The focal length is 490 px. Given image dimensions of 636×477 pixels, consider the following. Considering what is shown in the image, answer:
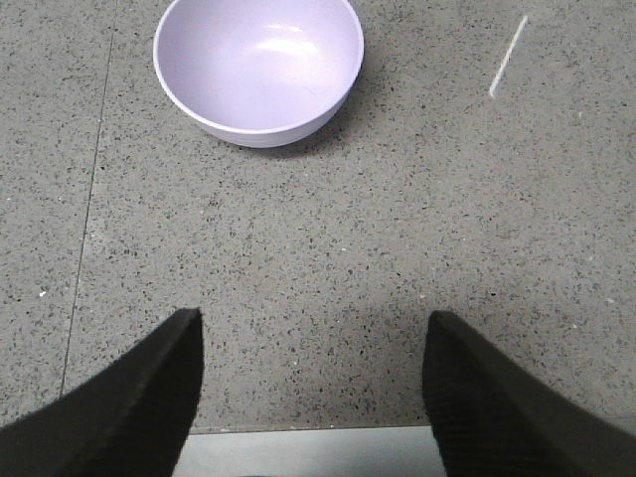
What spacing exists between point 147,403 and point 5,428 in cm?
2.1

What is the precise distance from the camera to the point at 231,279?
0.315 meters

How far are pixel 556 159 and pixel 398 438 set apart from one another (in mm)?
218

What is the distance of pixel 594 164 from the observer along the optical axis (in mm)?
347

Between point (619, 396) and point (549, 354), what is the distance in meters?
0.045

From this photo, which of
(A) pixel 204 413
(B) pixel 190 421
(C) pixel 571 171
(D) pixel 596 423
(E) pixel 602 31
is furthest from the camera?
(E) pixel 602 31

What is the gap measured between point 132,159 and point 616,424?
0.349 m

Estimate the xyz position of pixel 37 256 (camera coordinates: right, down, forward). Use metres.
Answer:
(-0.182, 0.022, 0.320)

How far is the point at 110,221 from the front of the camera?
1.081 feet

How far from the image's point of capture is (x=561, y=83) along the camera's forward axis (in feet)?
1.221

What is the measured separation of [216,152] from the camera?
13.70 inches

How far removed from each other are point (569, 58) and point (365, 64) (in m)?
0.158

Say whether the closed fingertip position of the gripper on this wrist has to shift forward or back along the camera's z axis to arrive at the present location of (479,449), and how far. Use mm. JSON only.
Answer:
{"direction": "back", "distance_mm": 32}

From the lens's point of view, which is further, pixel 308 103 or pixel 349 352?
pixel 308 103

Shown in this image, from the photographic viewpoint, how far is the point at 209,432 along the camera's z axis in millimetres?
285

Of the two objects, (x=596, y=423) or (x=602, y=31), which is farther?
(x=602, y=31)

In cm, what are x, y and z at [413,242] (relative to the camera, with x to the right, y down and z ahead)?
(6.3, 1.3, 32.5)

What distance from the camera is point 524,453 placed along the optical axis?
0.071 metres

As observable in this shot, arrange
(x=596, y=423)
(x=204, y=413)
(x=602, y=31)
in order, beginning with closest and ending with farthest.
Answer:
(x=596, y=423) < (x=204, y=413) < (x=602, y=31)

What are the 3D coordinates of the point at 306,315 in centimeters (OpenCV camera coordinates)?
(-0.8, 5.8, 30.8)

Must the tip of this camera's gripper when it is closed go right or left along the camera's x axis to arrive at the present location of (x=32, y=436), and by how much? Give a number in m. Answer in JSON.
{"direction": "left", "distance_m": 0.038}

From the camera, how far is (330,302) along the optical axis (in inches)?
12.22

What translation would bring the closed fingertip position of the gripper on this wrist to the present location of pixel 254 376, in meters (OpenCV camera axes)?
(-0.038, 0.062, 0.174)

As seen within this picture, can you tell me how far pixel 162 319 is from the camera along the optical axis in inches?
12.06

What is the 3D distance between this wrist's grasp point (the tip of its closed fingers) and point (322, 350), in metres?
0.186

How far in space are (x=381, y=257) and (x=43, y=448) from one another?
10.63 inches
